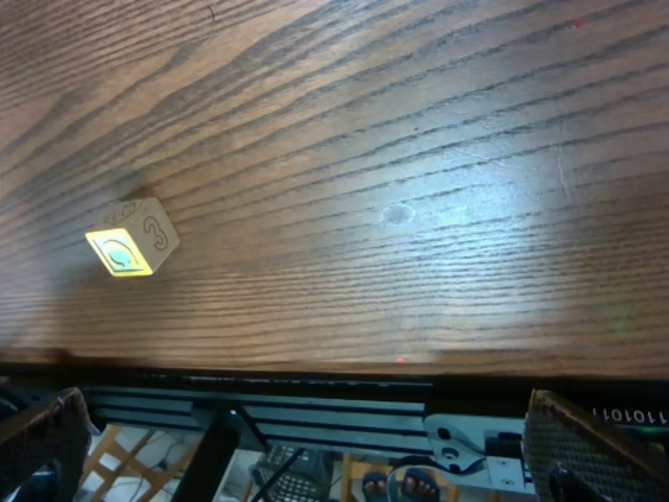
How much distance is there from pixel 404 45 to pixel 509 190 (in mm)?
69

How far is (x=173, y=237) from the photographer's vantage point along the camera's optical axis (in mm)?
248

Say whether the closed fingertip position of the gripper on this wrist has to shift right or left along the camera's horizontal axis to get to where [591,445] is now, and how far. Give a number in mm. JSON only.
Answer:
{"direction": "right", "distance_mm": 49}

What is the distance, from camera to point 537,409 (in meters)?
0.093

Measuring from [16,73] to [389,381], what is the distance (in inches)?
10.19

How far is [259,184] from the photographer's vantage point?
21.3cm

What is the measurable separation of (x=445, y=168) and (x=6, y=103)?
0.223m

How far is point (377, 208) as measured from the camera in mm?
204

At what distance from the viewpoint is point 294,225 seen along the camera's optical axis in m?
0.223

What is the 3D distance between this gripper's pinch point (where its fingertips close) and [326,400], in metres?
0.191

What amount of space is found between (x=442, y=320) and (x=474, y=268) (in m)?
0.038

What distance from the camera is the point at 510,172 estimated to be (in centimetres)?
17.8

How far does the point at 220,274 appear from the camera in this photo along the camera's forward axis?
260 mm

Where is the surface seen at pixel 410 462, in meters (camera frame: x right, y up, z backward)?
(0.047, -0.132, -0.285)

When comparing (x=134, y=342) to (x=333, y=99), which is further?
(x=134, y=342)

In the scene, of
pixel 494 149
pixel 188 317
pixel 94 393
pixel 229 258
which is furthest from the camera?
pixel 94 393

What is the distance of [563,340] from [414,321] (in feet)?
0.230

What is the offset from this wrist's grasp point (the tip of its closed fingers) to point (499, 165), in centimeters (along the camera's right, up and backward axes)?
(6.9, 6.7, -8.2)

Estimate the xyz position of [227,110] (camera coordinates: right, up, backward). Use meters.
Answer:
(-0.046, 0.061, -0.193)

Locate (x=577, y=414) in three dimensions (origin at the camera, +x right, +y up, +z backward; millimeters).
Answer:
(42, -28, -81)

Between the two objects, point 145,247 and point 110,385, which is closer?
point 145,247

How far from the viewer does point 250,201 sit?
0.221 metres

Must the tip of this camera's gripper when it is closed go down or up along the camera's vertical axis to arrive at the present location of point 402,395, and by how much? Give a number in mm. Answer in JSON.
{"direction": "down", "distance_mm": 48}

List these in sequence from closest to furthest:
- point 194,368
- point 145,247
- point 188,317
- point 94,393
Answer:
point 145,247 < point 188,317 < point 194,368 < point 94,393

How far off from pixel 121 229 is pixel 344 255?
0.111 meters

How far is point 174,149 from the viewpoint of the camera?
21.3 cm

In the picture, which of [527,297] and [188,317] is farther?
[188,317]
